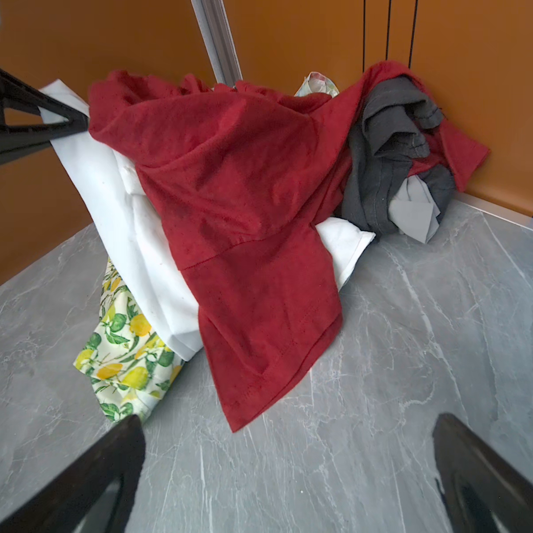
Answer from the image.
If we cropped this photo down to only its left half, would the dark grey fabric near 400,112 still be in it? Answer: No.
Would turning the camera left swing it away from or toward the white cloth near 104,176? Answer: Toward.
